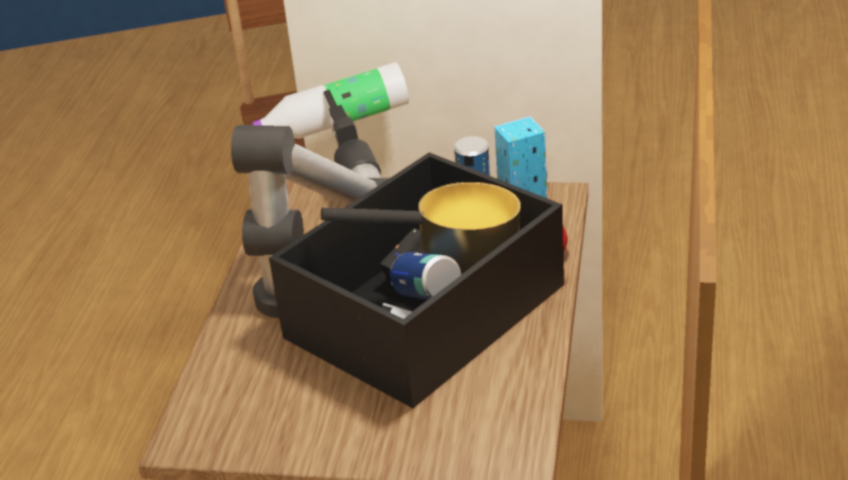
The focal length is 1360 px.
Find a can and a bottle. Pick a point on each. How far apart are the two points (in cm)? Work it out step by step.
Can: at (422, 274), depth ~ 217.3 cm
Bottle: at (345, 92), depth ~ 270.4 cm
Offset in the image plane ~ 38.0 cm
Depth offset = 270.4 - 217.3 = 53.1 cm
Straight-line distance = sqrt(offset in the image plane**2 + depth offset**2) = sqrt(38.0**2 + 53.1**2) = 65.3 cm
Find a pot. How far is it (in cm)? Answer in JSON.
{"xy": [451, 212], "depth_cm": 237.5}
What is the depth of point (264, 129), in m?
2.23
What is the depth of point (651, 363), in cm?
353.8
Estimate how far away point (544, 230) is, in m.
2.27
